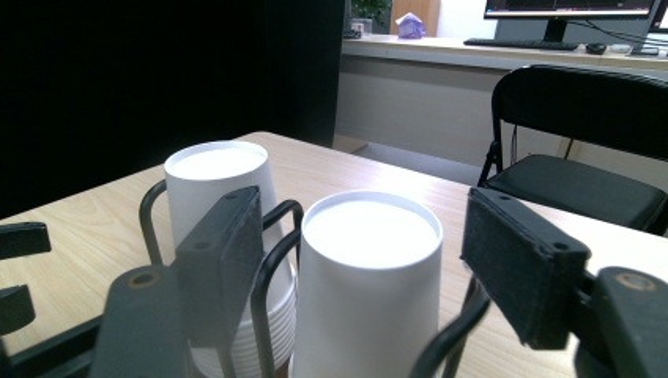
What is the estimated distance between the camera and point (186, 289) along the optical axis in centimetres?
6.4

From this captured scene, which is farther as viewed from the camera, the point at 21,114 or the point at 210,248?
the point at 21,114

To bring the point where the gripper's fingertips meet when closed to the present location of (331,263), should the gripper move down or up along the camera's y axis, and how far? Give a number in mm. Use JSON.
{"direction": "down", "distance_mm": 19}

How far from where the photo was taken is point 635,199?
35.80 inches

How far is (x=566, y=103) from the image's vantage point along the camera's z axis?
2.637 ft

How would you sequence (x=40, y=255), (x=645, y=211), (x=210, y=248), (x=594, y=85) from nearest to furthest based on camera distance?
(x=210, y=248) < (x=40, y=255) < (x=594, y=85) < (x=645, y=211)

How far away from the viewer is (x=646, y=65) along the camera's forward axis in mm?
1098

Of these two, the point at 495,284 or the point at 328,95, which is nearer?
the point at 495,284

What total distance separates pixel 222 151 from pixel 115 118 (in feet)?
3.422

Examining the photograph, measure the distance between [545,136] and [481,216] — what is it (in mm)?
1494

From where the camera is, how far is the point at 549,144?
4.387 ft

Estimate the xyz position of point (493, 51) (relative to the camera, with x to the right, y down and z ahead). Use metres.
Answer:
(0.632, -0.540, 1.340)

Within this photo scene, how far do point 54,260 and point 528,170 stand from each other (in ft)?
3.801

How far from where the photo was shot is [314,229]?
0.133 meters

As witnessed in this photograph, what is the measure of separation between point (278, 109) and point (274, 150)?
829 millimetres

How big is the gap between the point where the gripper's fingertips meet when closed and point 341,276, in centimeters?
2.5

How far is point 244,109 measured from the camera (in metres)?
1.317

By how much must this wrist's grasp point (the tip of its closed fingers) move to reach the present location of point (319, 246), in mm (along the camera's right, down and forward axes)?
(-14, 14, 10)

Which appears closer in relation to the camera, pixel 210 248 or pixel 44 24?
pixel 210 248

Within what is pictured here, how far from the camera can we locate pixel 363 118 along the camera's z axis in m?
1.783

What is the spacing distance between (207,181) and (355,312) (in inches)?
3.62

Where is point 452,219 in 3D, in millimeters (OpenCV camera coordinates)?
(143, 37, 409)

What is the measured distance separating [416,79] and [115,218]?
55.37 inches

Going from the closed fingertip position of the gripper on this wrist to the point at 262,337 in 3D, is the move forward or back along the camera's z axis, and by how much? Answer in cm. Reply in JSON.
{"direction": "forward", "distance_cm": 3.6}

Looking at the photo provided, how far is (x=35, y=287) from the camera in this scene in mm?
305

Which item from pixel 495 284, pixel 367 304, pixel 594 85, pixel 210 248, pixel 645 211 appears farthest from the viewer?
pixel 645 211

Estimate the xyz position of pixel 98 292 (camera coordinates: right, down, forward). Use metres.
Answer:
(-0.208, 0.092, 0.301)
